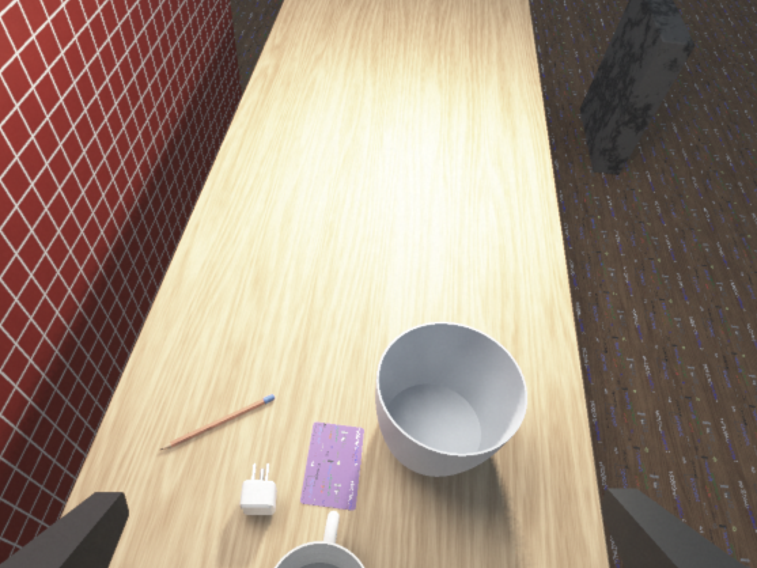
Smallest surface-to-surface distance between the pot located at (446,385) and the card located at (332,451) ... 2 cm
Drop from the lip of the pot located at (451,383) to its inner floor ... 10 cm
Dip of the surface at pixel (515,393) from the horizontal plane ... 87°
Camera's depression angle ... 50°
